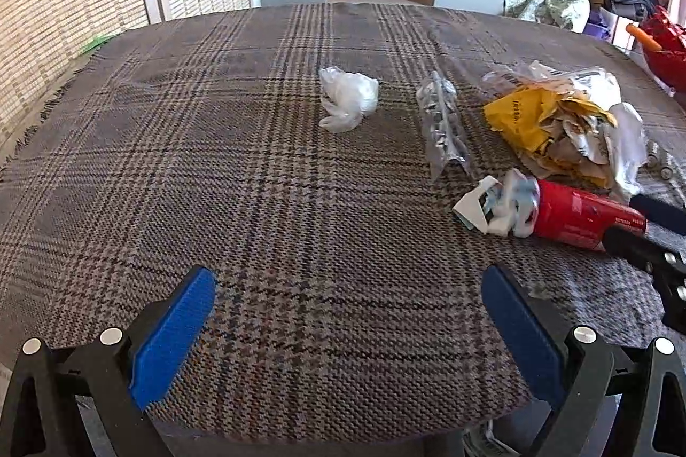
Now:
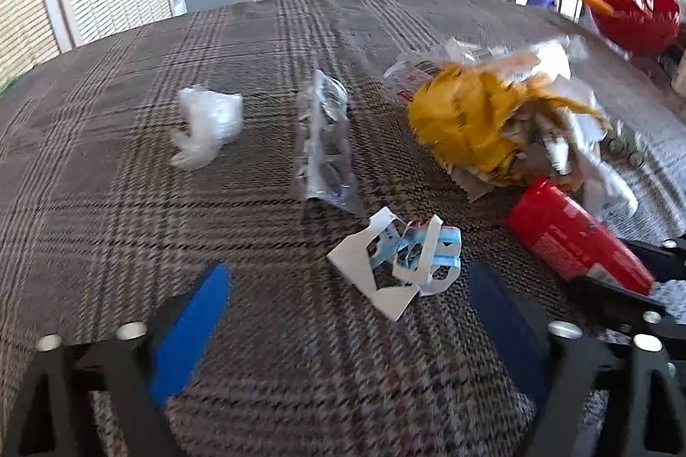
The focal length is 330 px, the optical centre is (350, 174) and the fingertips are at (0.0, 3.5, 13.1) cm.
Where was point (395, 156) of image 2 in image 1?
[493, 144]
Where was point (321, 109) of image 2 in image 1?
[444, 101]
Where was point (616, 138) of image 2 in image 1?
[652, 155]
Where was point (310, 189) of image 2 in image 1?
[450, 154]
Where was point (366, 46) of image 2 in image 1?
[460, 57]
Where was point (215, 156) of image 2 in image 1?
[356, 124]
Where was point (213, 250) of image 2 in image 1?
[363, 193]
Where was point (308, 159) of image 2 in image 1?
[445, 134]
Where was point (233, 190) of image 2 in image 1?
[373, 152]
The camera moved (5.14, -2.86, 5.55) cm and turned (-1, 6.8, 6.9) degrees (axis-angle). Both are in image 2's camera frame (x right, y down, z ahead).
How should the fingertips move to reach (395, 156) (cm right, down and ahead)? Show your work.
Match in image 1: (493, 144)
Lens distortion: too large to triangulate
Estimated depth: about 19.5 cm
Right of the camera = (x - centre x) * depth / focal length = (395 - 350) * 19.5 / 330 = 2.7 cm
Down from the camera = (y - centre y) * depth / focal length = (156 - 174) * 19.5 / 330 = -1.1 cm
Offset = (right, down, depth) - fingertips = (2.7, -1.1, 19.5) - (0.0, 3.5, 13.1) = (2.7, -4.6, 6.4) cm
Would the fingertips close on that exact spot? no
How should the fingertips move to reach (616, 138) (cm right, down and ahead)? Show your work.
Match in image 1: (652, 155)
Lens distortion: too large to triangulate
Estimated depth: about 20.7 cm
Right of the camera: about 22.3 cm
Down from the camera: about -3.0 cm
Offset = (right, down, depth) - fingertips = (22.3, -3.0, 20.7) - (0.0, 3.5, 13.1) = (22.3, -6.5, 7.6) cm
Would the fingertips close on that exact spot? no
